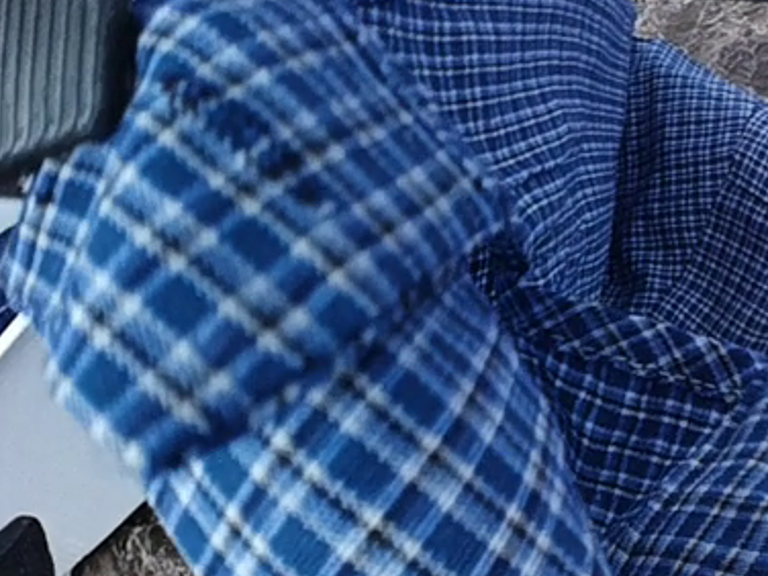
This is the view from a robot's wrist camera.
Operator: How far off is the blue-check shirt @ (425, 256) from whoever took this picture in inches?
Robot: 2.4
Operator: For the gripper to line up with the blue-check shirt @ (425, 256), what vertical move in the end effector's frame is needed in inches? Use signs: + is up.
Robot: +2.2
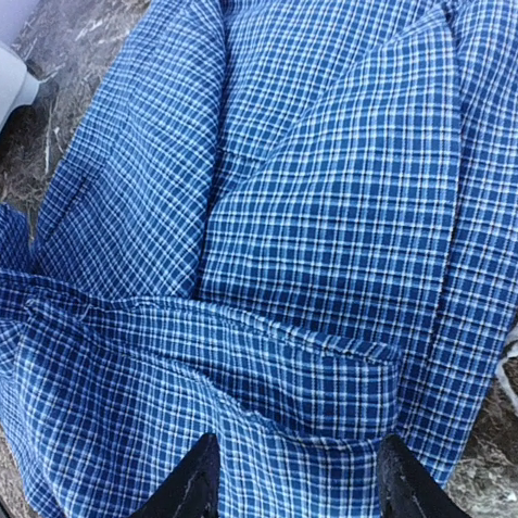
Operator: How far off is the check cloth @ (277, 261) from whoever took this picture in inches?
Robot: 5.9
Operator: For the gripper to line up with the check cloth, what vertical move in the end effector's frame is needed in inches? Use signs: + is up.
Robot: +0.9
